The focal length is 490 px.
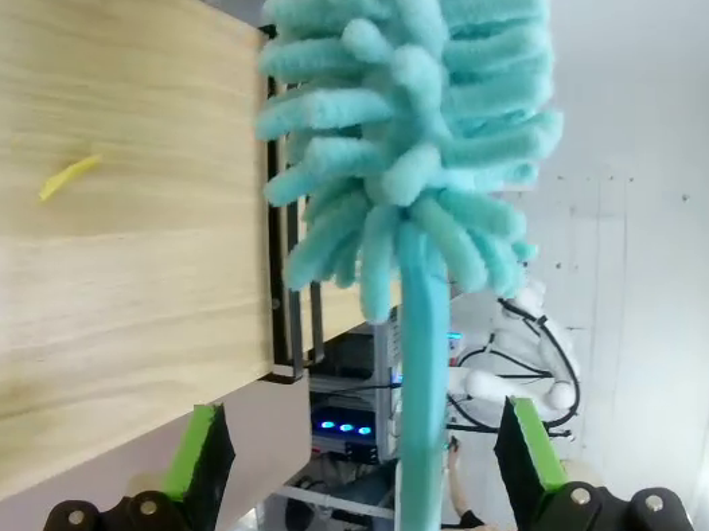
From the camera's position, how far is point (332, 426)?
7.012 ft

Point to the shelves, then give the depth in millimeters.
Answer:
[61,292], 150 millimeters

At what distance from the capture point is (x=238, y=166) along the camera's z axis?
24.0 cm

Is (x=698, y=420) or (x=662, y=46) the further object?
(x=698, y=420)

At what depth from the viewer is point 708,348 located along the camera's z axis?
2647mm

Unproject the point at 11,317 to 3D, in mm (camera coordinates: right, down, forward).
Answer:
(-111, 16, 131)

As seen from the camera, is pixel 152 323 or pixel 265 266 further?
pixel 265 266

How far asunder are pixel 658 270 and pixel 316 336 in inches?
125.56

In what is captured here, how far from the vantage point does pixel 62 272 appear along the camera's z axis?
0.493ft

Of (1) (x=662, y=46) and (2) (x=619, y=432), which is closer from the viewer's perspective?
(1) (x=662, y=46)

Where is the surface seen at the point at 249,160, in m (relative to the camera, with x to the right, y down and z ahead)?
(-0.055, -0.055, 0.249)

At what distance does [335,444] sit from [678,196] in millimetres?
2578

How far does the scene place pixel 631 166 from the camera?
9.071ft

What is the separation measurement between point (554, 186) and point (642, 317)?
1.058 m

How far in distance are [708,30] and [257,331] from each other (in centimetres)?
273.4

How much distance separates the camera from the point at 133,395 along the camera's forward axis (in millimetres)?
180

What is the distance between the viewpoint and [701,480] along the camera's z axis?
8.803 feet

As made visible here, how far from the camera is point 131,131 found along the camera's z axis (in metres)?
0.177
